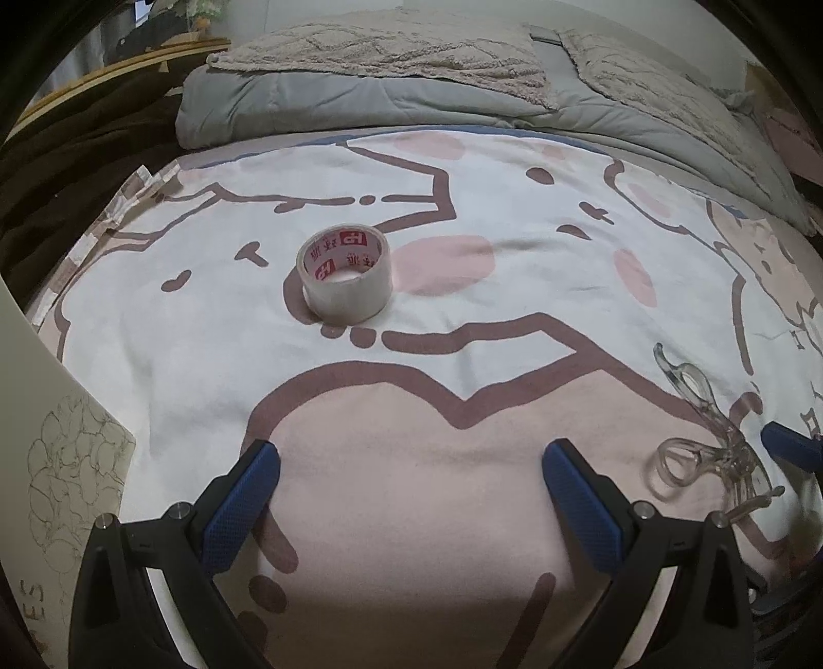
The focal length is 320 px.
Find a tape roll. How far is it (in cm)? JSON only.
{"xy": [353, 300], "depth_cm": 13.7}
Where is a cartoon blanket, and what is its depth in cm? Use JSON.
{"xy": [410, 540], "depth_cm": 8.5}
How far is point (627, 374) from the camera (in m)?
0.115
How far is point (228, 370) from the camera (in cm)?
12.8
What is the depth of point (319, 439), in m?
0.108
